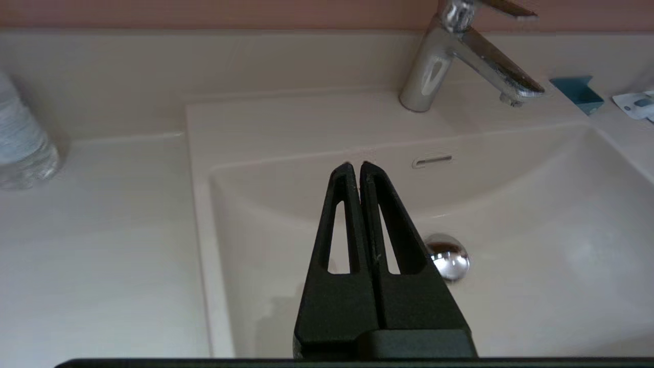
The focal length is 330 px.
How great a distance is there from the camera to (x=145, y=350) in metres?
0.299

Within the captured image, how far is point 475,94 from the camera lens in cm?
52.6

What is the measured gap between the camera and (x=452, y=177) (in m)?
0.499

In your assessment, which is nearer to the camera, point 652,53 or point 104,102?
point 104,102

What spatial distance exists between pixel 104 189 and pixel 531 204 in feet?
1.966

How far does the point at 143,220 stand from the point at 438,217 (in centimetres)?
41.4

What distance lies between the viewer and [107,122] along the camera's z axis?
423mm

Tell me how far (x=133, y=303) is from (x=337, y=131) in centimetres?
29.6

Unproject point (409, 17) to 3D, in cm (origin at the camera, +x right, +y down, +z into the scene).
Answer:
(11.2, -23.3, 44.2)

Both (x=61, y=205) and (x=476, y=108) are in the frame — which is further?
(x=476, y=108)

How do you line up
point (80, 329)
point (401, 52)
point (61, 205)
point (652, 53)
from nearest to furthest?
point (80, 329)
point (61, 205)
point (401, 52)
point (652, 53)

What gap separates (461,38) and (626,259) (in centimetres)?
38.7

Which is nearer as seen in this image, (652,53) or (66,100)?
(66,100)

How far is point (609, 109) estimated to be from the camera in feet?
2.152

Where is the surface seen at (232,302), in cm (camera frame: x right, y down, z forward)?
(-8.4, 10.0, 29.9)

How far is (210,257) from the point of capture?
29.8 cm

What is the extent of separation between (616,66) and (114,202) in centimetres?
86.5

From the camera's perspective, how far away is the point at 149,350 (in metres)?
0.299

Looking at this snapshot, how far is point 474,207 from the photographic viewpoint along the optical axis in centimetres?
52.5

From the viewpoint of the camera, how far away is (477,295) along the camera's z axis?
450 mm

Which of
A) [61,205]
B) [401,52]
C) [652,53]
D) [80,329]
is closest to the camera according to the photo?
[80,329]

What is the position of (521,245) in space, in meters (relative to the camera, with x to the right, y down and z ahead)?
(0.290, 0.080, 0.488)

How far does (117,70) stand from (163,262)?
22.5 centimetres
